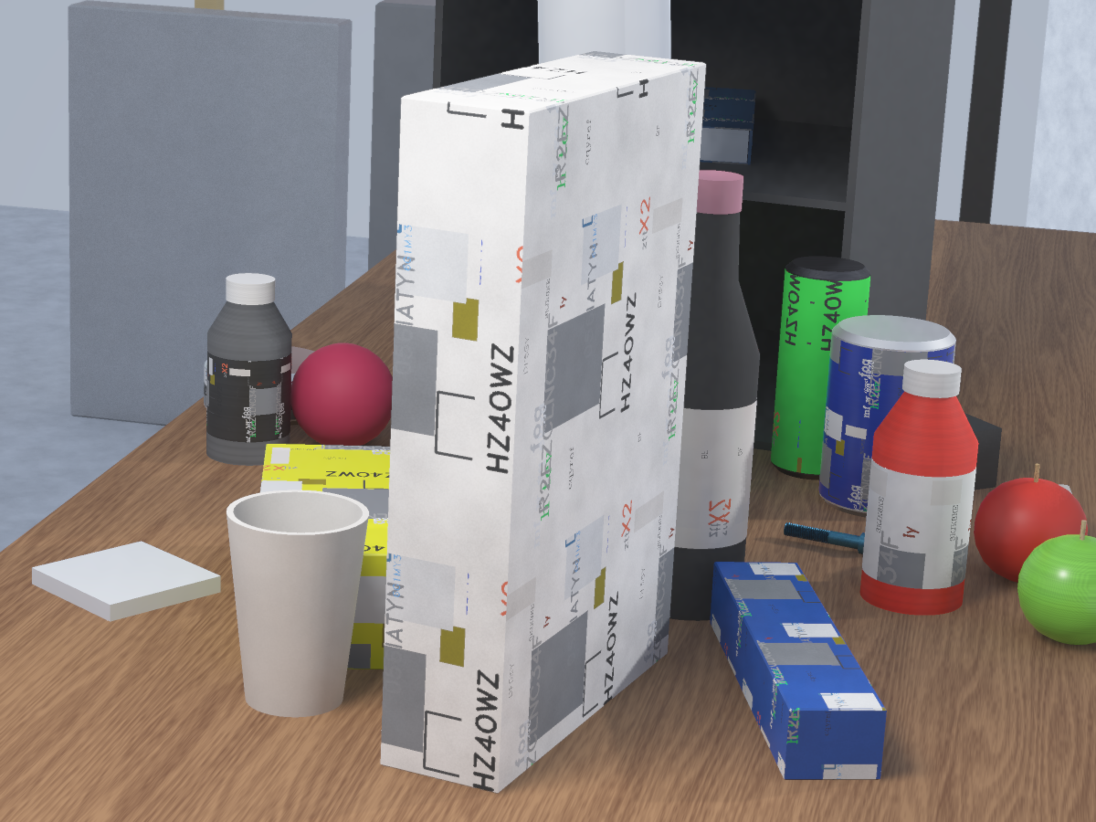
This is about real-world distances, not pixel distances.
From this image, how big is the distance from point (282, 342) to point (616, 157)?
0.47 meters

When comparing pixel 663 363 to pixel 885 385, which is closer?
pixel 663 363

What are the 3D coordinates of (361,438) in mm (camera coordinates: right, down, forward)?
(-117, 17, 1516)

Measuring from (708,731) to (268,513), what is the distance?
0.757ft

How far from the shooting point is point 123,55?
4.26 m

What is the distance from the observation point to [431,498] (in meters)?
1.03

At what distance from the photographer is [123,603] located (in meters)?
1.23

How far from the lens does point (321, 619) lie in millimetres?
1106

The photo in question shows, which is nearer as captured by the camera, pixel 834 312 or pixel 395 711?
pixel 395 711

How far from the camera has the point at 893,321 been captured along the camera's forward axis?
146.8 centimetres

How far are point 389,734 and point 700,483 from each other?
0.26m

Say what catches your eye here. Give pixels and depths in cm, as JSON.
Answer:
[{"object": "box", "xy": [534, 404], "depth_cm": 102.0}, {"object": "bottle", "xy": [921, 497], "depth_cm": 127.4}]

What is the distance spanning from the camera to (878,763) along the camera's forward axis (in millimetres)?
1081

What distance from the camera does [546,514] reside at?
105.0cm

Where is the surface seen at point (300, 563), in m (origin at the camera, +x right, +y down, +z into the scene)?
(-0.112, 0.069, 1.091)

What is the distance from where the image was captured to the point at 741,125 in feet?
5.38

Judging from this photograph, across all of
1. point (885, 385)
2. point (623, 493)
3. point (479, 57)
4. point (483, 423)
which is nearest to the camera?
point (483, 423)

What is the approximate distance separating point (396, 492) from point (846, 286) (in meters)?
0.52
